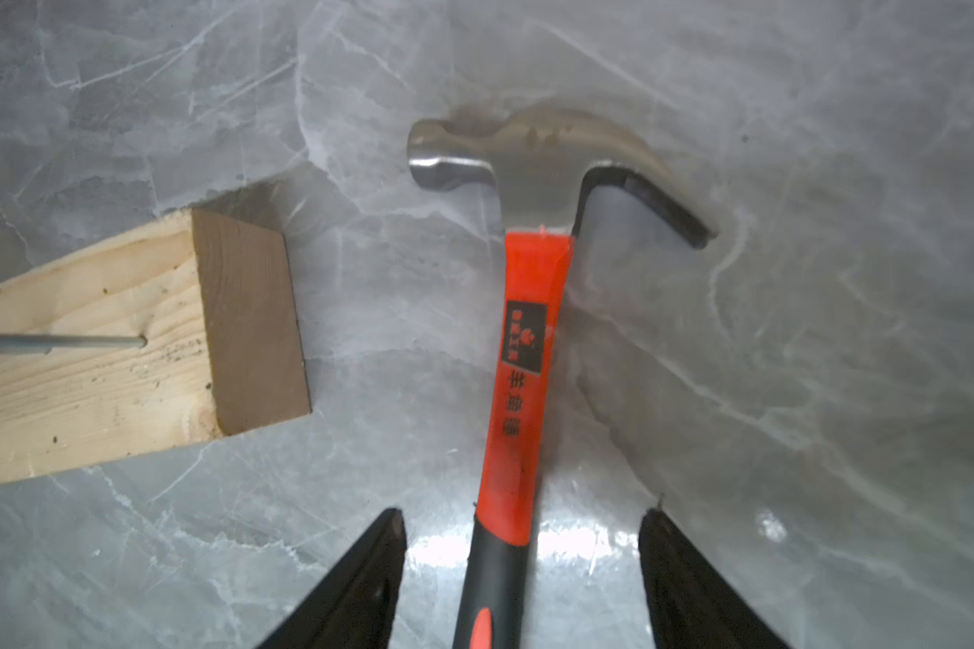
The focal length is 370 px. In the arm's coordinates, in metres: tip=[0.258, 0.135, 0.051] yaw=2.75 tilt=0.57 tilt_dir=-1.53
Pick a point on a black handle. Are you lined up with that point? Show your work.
Black handle: at (494, 579)
Spot straight below the gripper: (552, 472)
Offset right in the image ≈ -0.017 m
Offset up in the image ≈ -0.031 m
Image right, in the arm's axes = (cos(yaw), sin(yaw)) = (cos(2.75), sin(2.75)) = (-0.924, 0.382)
Image up, in the arm's axes = (-sin(yaw), cos(yaw)) = (-0.382, -0.924)
Move = offset right * image right + offset up * image up = -0.017 * (-0.924, 0.382) + (-0.031) * (-0.382, -0.924) = (0.028, 0.022) m
Target = tip + move = (0.258, 0.135) + (0.028, 0.022) = (0.286, 0.157) m
Length of the move = sqrt(0.028^2 + 0.022^2) = 0.036 m
Lined up (within 0.02 m)? 0.036 >= 0.02, so no
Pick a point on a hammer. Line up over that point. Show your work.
Hammer: at (552, 152)
Spot straight below the gripper: (552, 472)
Offset right in the image ≈ 0.003 m
Offset up in the image ≈ 0.104 m
Image right, in the arm's axes = (cos(yaw), sin(yaw)) = (cos(2.75), sin(2.75)) = (-0.924, 0.382)
Image up, in the arm's axes = (-sin(yaw), cos(yaw)) = (-0.382, -0.924)
Move = offset right * image right + offset up * image up = 0.003 * (-0.924, 0.382) + 0.104 * (-0.382, -0.924) = (-0.042, -0.095) m
Target = tip + move = (0.258, 0.135) + (-0.042, -0.095) = (0.216, 0.040) m
Length of the move = sqrt((-0.042)^2 + (-0.095)^2) = 0.104 m
Lined up before moving (within 0.02 m)? 0.104 >= 0.02, so no
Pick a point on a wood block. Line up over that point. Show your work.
Wood block: at (185, 281)
Spot straight below the gripper: (552, 472)
Offset right in the image ≈ -0.124 m
Offset up in the image ≈ 0.064 m
Image right, in the arm's axes = (cos(yaw), sin(yaw)) = (cos(2.75), sin(2.75)) = (-0.924, 0.382)
Image up, in the arm's axes = (-sin(yaw), cos(yaw)) = (-0.382, -0.924)
Move = offset right * image right + offset up * image up = -0.124 * (-0.924, 0.382) + 0.064 * (-0.382, -0.924) = (0.090, -0.107) m
Target = tip + move = (0.258, 0.135) + (0.090, -0.107) = (0.348, 0.028) m
Length of the move = sqrt(0.090^2 + (-0.107)^2) = 0.140 m
Lined up before moving (within 0.02 m)? 0.140 >= 0.02, so no
